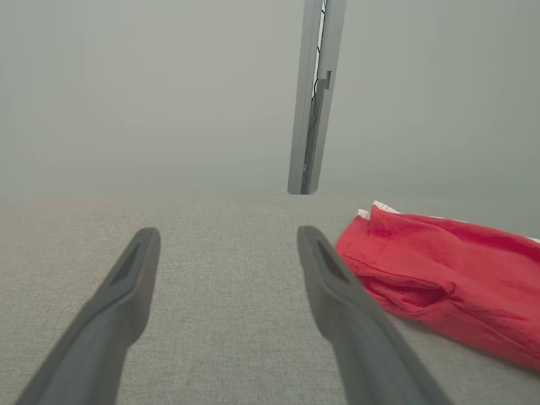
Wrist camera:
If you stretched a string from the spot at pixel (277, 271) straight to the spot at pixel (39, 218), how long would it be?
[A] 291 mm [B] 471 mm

A

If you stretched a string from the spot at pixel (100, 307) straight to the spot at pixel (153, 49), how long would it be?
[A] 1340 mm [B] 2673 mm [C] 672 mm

C

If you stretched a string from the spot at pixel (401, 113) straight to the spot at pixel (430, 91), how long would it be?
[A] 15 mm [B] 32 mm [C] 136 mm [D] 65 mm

D

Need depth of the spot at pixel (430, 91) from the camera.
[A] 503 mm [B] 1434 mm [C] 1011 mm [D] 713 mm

D

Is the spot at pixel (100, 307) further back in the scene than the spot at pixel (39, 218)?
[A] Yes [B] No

B

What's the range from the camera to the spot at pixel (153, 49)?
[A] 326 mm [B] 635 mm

B

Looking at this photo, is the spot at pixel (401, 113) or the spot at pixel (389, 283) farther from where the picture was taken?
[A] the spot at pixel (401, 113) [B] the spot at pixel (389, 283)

A

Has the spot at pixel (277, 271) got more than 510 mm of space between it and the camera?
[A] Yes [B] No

B

